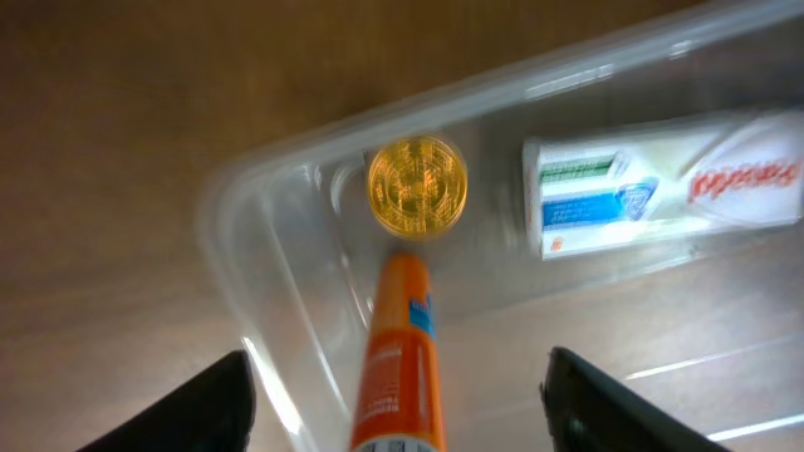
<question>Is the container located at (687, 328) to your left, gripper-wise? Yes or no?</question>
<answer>No.</answer>
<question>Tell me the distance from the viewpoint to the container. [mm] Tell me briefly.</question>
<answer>It's roughly 238 mm from the lens.</answer>
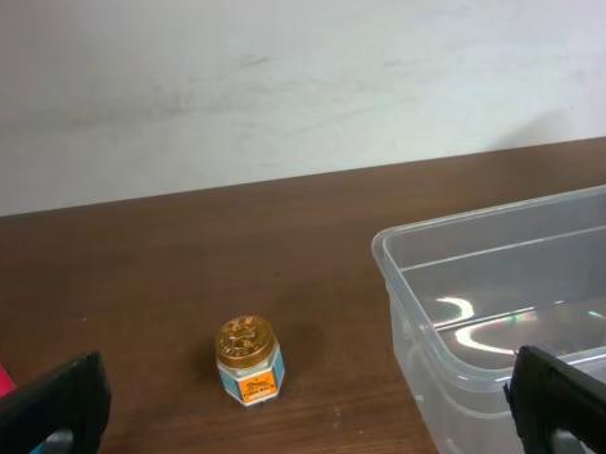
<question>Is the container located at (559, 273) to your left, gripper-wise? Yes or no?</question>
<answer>No.</answer>
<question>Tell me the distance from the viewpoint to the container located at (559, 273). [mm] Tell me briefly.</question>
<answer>It's roughly 323 mm from the lens.</answer>
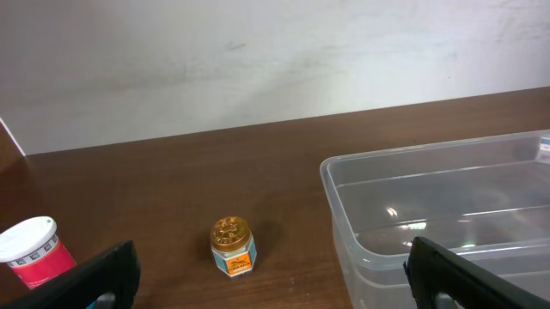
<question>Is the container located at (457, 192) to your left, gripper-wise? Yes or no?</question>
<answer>No.</answer>
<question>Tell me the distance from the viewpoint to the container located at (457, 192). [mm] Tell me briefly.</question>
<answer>It's roughly 331 mm from the lens.</answer>
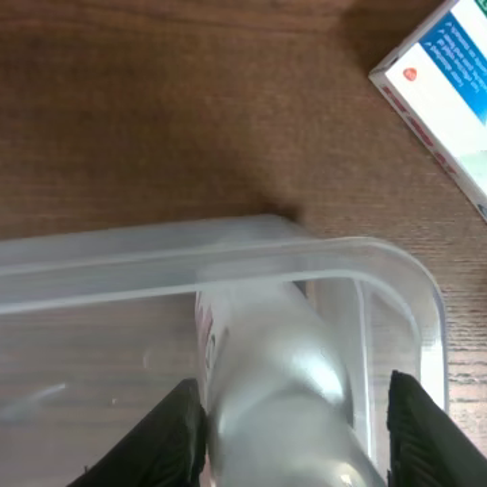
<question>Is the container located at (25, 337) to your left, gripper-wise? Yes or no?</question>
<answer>Yes.</answer>
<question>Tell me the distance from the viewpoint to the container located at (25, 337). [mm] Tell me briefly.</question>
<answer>It's roughly 183 mm from the lens.</answer>
